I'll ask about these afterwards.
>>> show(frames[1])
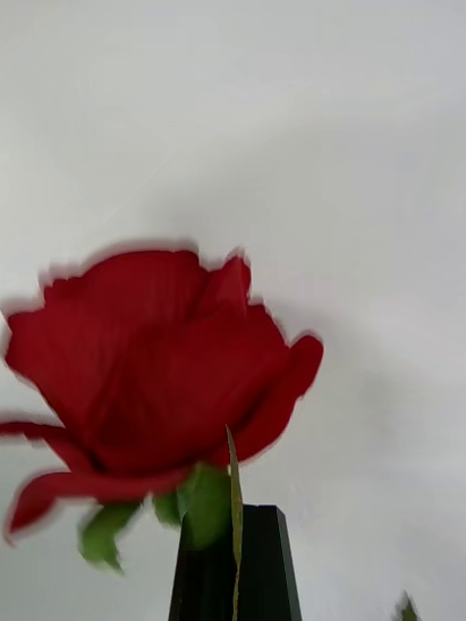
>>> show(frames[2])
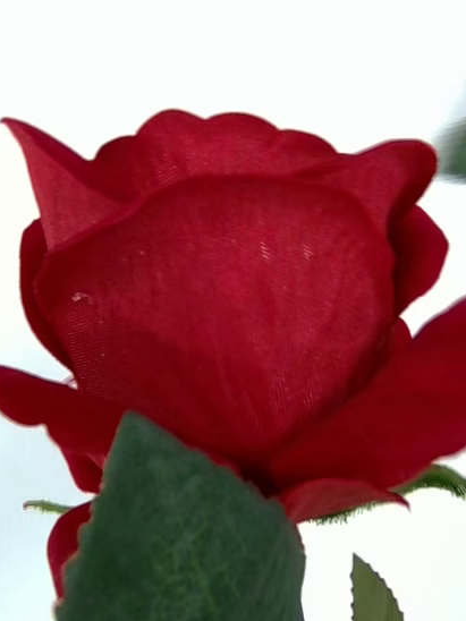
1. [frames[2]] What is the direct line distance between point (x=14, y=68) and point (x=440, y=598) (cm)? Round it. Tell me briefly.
Somewhere around 33 cm.
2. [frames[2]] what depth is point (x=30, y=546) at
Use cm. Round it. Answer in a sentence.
The depth is 25 cm.
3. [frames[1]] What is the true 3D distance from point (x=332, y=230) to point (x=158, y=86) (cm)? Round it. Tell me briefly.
Approximately 9 cm.
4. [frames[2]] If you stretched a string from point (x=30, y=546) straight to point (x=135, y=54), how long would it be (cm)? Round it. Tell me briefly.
Around 27 cm.
